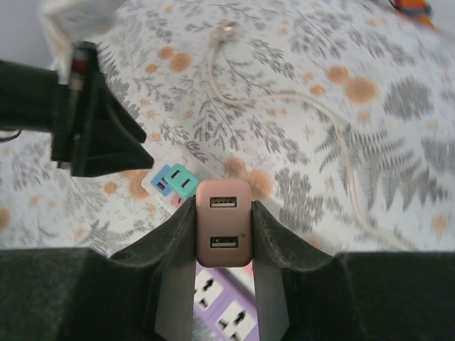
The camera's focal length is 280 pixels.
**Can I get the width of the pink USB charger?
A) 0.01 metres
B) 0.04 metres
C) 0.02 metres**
C

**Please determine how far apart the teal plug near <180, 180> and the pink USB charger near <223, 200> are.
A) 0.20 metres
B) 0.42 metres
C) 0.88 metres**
A

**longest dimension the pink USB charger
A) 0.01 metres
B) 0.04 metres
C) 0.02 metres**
B

